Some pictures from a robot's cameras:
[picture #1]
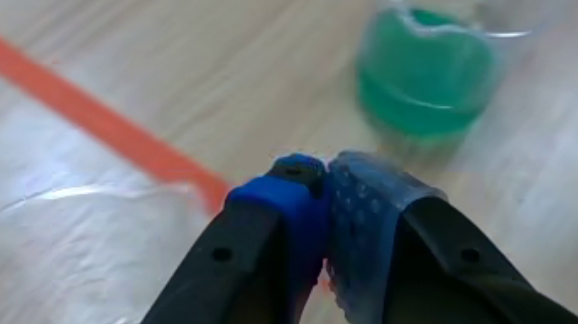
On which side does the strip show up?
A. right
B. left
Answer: B
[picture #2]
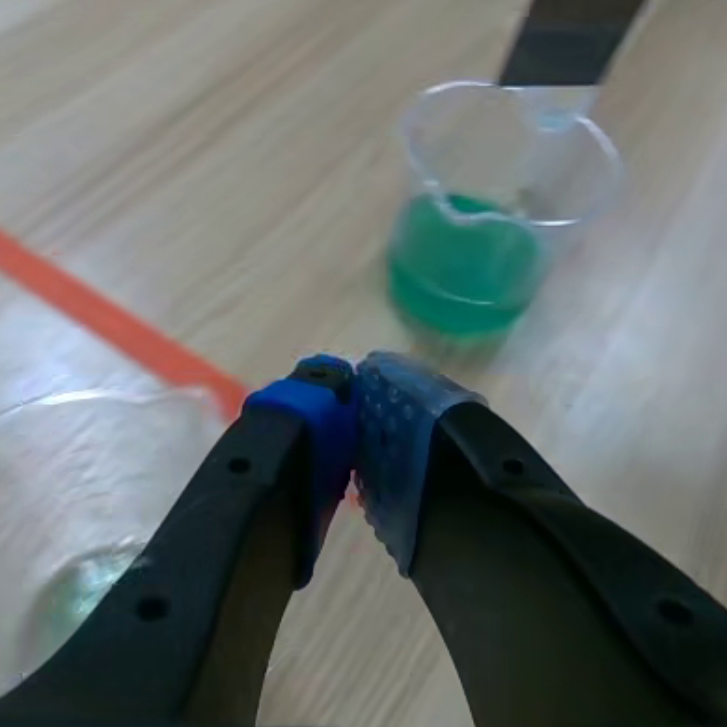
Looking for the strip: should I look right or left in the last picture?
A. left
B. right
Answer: A
